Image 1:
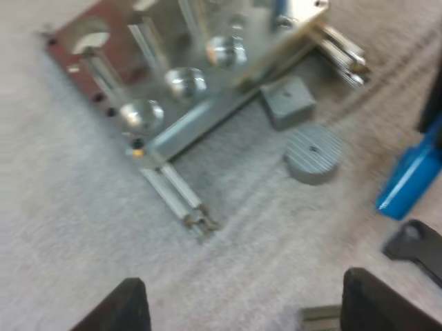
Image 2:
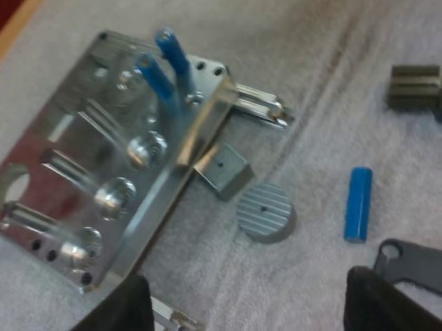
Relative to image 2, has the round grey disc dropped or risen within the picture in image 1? risen
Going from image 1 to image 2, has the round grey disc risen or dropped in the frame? dropped
